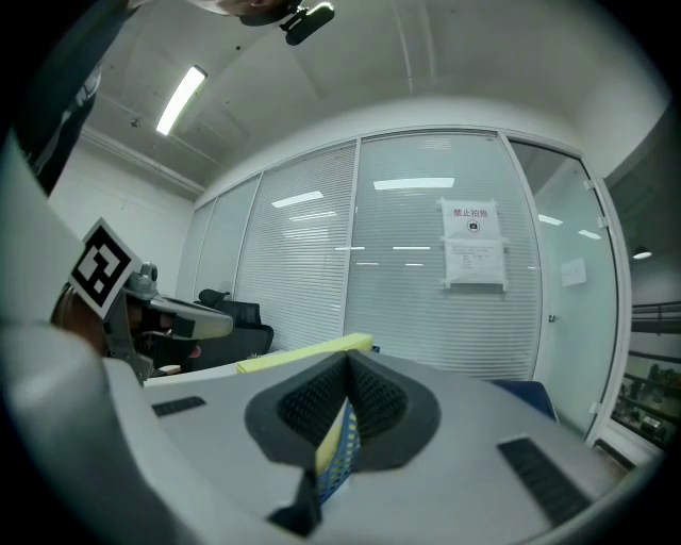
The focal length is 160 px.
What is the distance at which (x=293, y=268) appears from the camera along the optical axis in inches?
42.38

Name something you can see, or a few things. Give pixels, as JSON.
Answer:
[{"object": "folder", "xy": [342, 344]}]

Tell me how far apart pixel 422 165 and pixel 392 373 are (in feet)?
3.848

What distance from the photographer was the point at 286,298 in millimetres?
1056

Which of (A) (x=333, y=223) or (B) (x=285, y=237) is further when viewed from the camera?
(B) (x=285, y=237)

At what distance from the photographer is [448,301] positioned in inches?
27.46

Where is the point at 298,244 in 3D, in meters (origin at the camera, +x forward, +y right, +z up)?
(1.096, -0.326, 0.193)

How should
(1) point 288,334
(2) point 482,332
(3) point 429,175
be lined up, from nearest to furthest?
(2) point 482,332
(3) point 429,175
(1) point 288,334

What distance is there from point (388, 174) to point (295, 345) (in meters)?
1.280

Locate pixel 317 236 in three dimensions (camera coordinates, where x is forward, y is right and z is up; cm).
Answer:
(104.5, -18.1, 23.3)

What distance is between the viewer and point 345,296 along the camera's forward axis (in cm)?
88.6

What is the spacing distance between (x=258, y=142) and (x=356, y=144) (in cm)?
178.7

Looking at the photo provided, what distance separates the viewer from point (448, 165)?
79.4 centimetres

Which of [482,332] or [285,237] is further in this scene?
[285,237]

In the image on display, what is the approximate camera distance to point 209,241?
1.721 m

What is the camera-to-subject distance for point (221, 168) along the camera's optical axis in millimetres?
2156

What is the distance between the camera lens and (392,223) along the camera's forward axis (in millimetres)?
872

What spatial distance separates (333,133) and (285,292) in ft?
4.810
